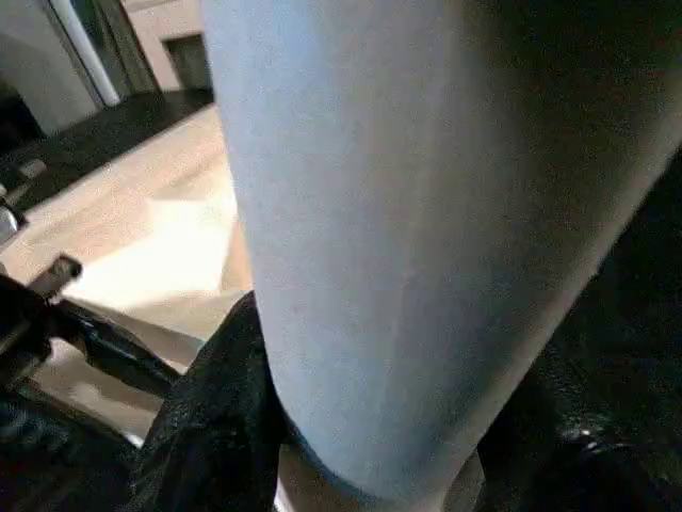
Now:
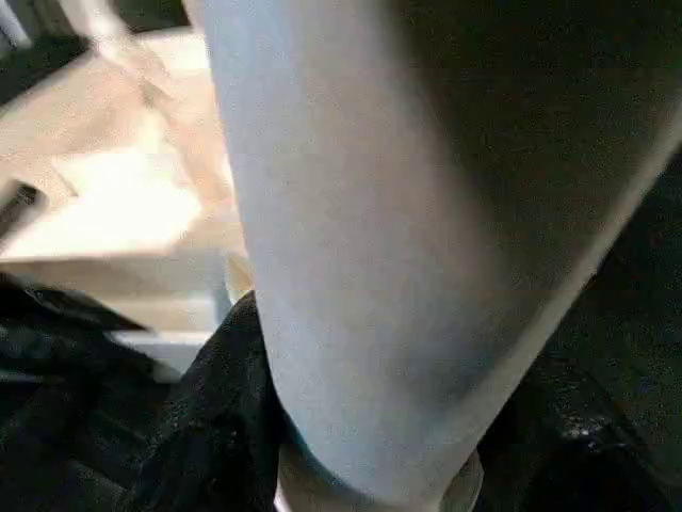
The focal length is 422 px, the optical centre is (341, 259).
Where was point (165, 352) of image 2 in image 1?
hidden
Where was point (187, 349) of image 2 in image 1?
hidden
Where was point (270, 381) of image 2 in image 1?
on the gripper
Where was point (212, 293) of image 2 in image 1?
hidden
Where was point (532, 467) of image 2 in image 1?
on the gripper
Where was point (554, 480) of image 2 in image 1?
on the gripper
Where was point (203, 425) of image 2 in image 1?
on the gripper
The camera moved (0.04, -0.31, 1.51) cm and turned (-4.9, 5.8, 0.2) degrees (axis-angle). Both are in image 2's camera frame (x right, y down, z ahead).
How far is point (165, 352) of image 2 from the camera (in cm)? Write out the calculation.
In image 1: hidden, so can't triangulate
Depth by eye ≈ 27.3 cm
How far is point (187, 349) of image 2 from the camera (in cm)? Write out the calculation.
In image 1: hidden, so can't triangulate
Depth by eye ≈ 26.7 cm
